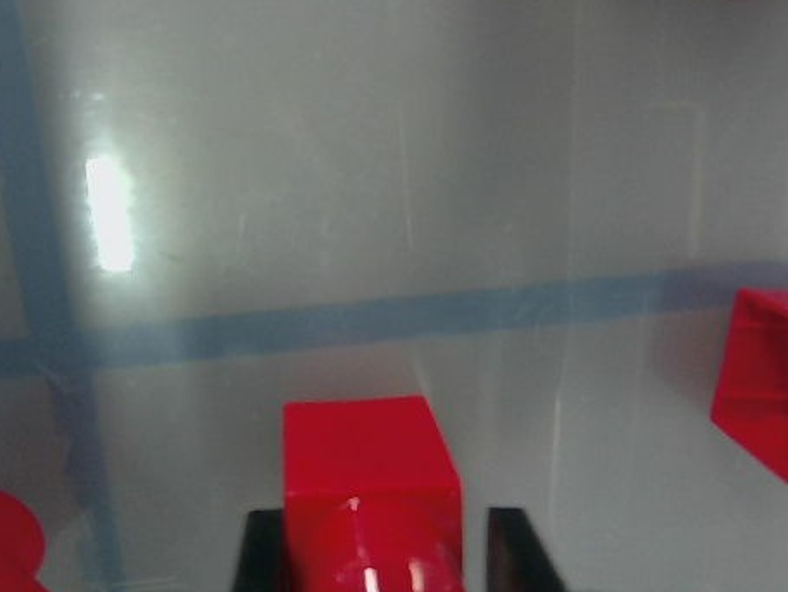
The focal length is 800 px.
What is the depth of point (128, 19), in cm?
15.7
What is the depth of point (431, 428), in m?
0.156
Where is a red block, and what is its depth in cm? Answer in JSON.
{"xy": [371, 544], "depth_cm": 12.5}
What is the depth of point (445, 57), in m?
0.161
